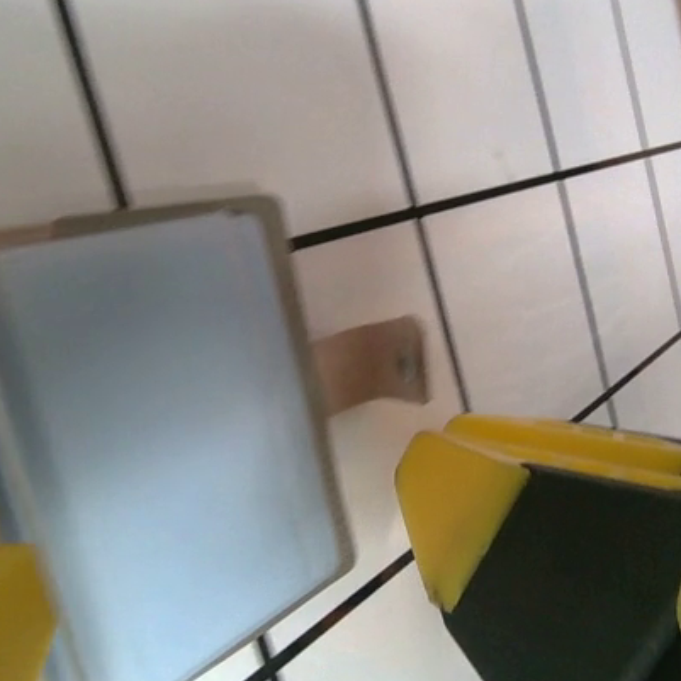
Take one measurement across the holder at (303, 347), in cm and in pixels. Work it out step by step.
Real span: about 10.4 cm
Opposite edges: (74, 218), (288, 612)
Span in the image = sqrt((288 - 74)^2 + (612 - 218)^2) = 448 px
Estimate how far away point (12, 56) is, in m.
0.137
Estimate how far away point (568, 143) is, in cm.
29.6
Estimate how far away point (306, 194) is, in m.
0.189
